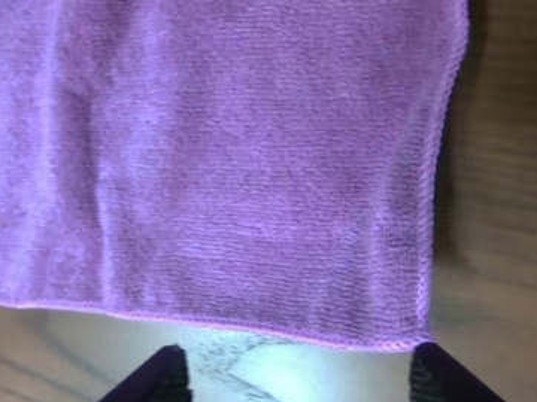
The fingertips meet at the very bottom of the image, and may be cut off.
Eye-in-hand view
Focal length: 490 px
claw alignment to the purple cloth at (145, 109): 58 millimetres to the left, then 27 millimetres up
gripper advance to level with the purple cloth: 116 millimetres
